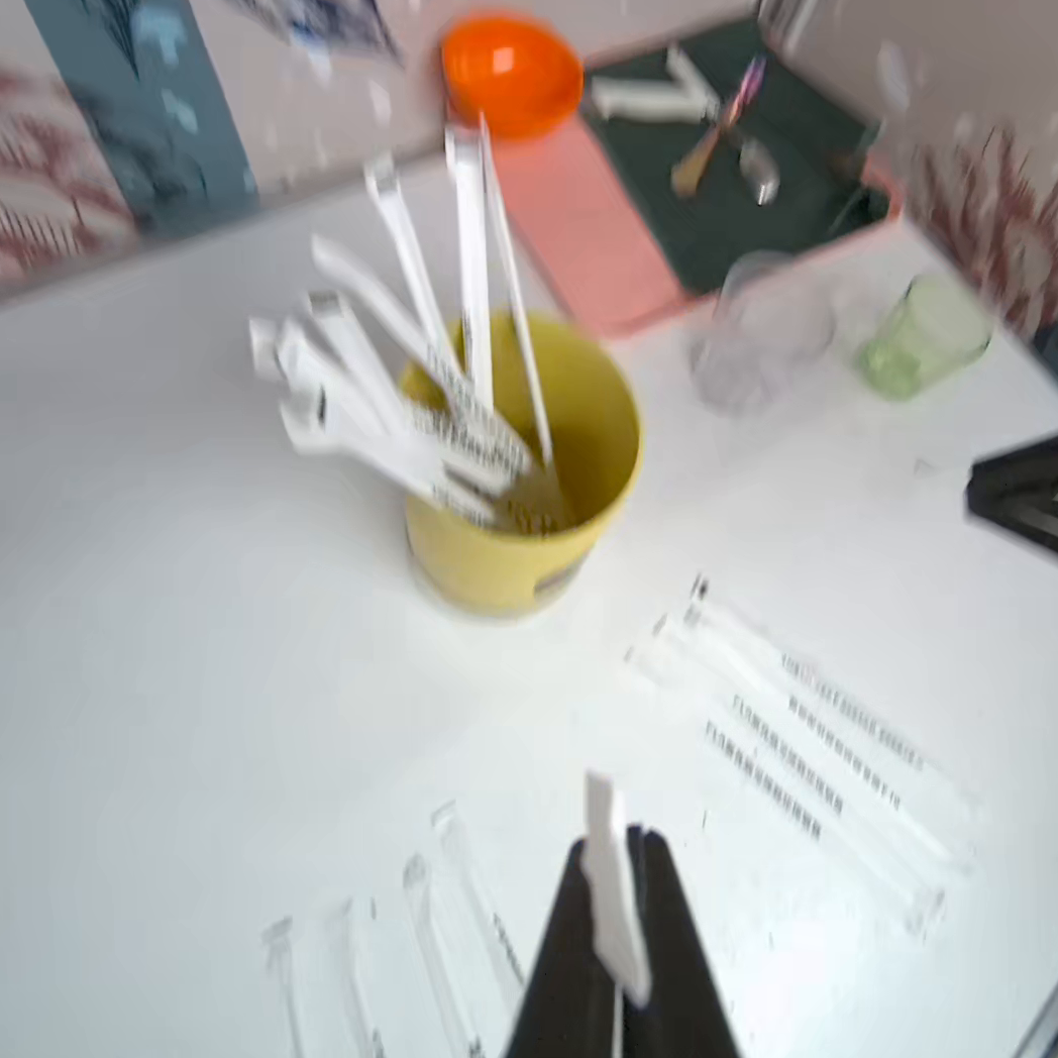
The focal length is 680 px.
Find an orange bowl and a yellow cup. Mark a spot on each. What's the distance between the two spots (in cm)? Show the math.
Orange bowl: pixel (513, 73), depth ~ 58.0 cm
Yellow cup: pixel (493, 573), depth ~ 32.7 cm
Offset in the image plane ~ 36.7 cm
Depth offset = 58.0 - 32.7 = 25.3 cm
Total distance = sqrt(offset in the image plane**2 + depth offset**2) = sqrt(36.7**2 + 25.3**2) = 44.6 cm
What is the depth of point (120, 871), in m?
0.336
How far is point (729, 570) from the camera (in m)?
0.481
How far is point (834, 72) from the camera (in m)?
0.752
